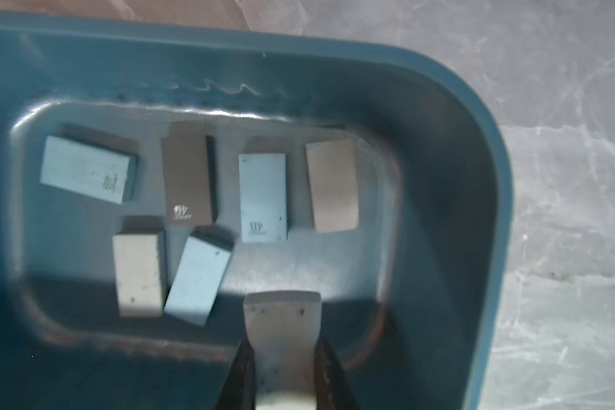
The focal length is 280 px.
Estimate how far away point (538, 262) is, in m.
0.162
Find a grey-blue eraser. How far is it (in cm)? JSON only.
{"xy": [261, 168], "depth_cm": 14.5}
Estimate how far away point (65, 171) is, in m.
0.147
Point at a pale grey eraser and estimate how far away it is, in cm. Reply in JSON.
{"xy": [93, 171], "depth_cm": 14.6}
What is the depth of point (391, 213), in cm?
15.3
